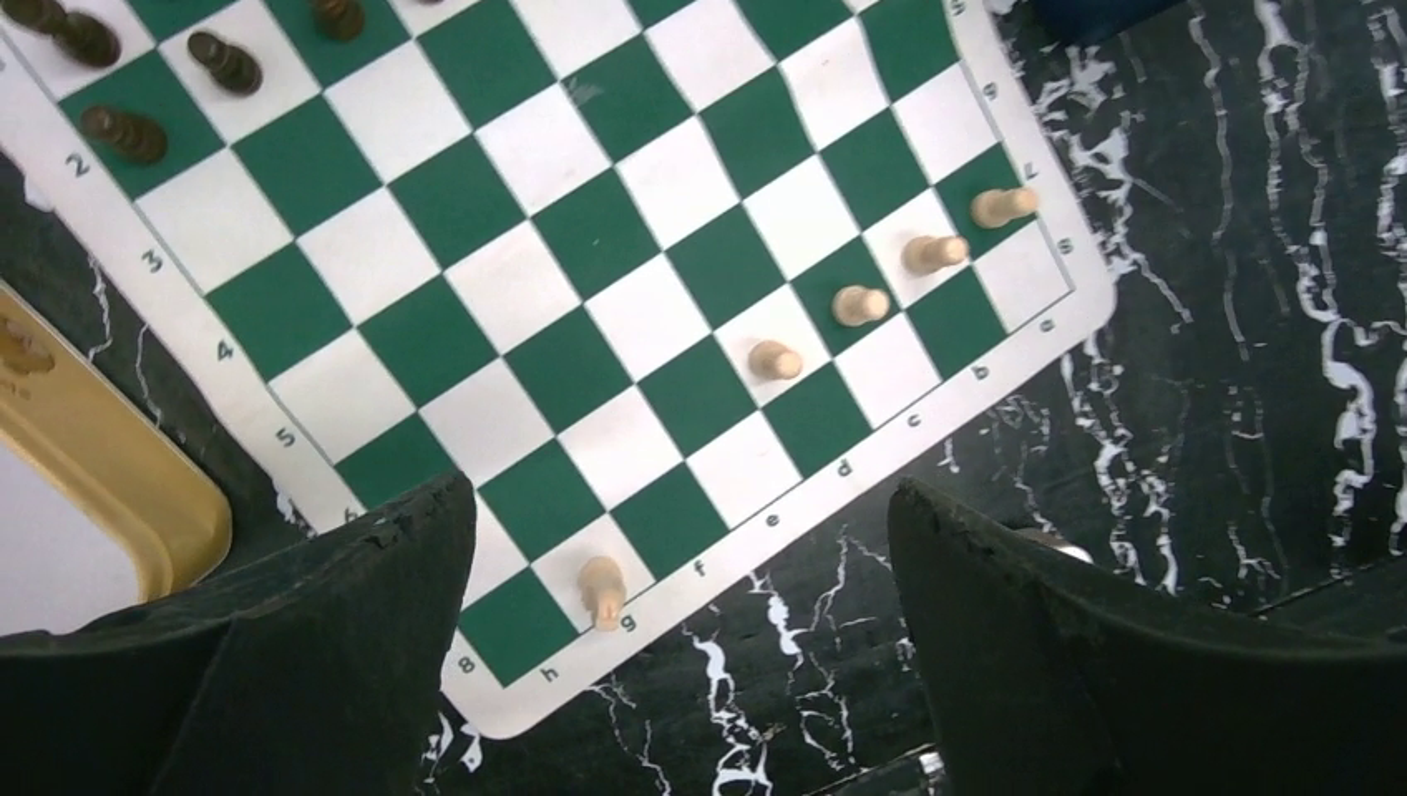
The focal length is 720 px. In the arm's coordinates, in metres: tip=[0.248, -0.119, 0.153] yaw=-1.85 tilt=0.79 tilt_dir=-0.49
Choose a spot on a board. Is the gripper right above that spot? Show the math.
Board: at (462, 249)
Going straight down, the gripper lands at: (611, 414)
Gap right in the image ~ -0.054 m
Gap up in the image ~ 0.062 m
Image right, in the arm's axes = (cos(yaw), sin(yaw)) = (cos(-1.85), sin(-1.85)) = (-0.276, -0.961)
Image up, in the arm's axes = (-sin(yaw), cos(yaw)) = (0.961, -0.276)
Move = gap right * image right + gap up * image up = -0.054 * (-0.276, -0.961) + 0.062 * (0.961, -0.276) = (0.074, 0.035) m
New position = tip + move = (0.248, -0.119) + (0.074, 0.035) = (0.322, -0.084) m
Length of the move = sqrt(0.074**2 + 0.035**2) = 0.082 m
Lined up (within 0.02 m)? 0.082 >= 0.02, so no
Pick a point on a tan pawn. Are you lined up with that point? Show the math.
Tan pawn: at (999, 206)
Going straight down, the gripper lands at: (611, 414)
Gap right in the image ~ 0.154 m
Gap up in the image ~ 0.084 m
Image right, in the arm's axes = (cos(yaw), sin(yaw)) = (cos(-1.85), sin(-1.85)) = (-0.276, -0.961)
Image up, in the arm's axes = (-sin(yaw), cos(yaw)) = (0.961, -0.276)
Move = gap right * image right + gap up * image up = 0.154 * (-0.276, -0.961) + 0.084 * (0.961, -0.276) = (0.038, -0.171) m
New position = tip + move = (0.248, -0.119) + (0.038, -0.171) = (0.286, -0.290) m
Length of the move = sqrt(0.038**2 + (-0.171)**2) = 0.175 m
Lined up (within 0.02 m)? 0.175 >= 0.02, so no
